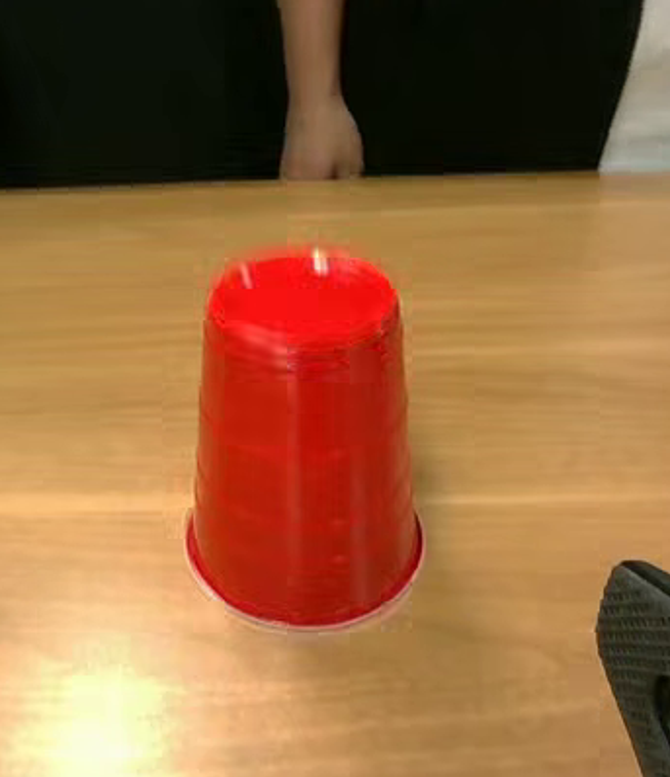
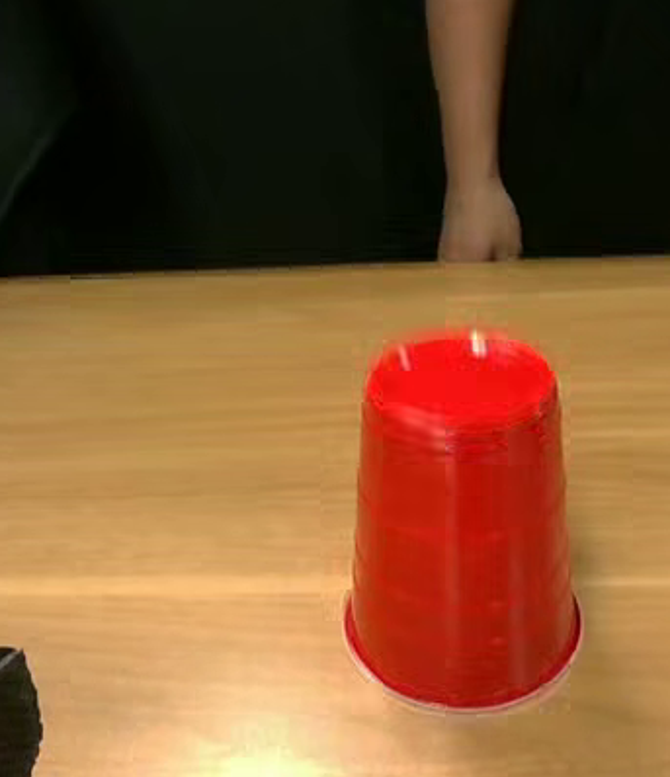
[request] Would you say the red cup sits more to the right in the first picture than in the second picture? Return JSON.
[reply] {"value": "no"}
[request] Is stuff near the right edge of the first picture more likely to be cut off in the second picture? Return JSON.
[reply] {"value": "yes"}
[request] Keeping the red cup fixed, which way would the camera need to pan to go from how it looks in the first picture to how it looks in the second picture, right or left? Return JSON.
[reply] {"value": "left"}
